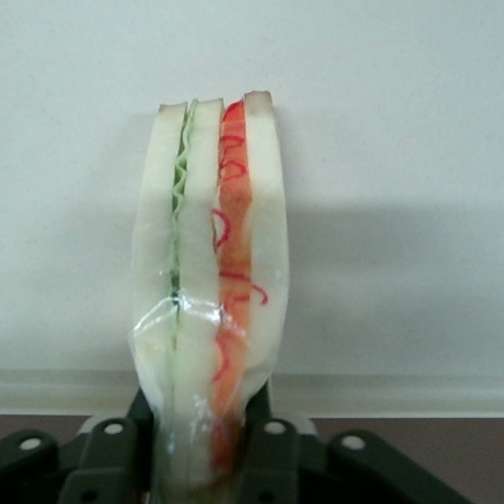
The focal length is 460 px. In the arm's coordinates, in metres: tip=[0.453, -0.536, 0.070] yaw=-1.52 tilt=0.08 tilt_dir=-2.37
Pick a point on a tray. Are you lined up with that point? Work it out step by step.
Tray: pixel (427, 133)
Where the gripper would land: (208, 392)
Offset right in the image: about 0.094 m
Offset up in the image: about 0.089 m
Image right, in the arm's axes = (cos(yaw), sin(yaw)) = (cos(-1.52), sin(-1.52)) = (0.051, -0.999)
Image up, in the arm's axes = (-sin(yaw), cos(yaw)) = (0.999, 0.051)
Move = offset right * image right + offset up * image up = 0.094 * (0.051, -0.999) + 0.089 * (0.999, 0.051) = (0.094, -0.089) m
New position = tip + move = (0.453, -0.536) + (0.094, -0.089) = (0.547, -0.625) m
Length of the move = sqrt(0.094^2 + (-0.089)^2) = 0.129 m
Lined up (within 0.02 m)? 0.129 >= 0.02, so no
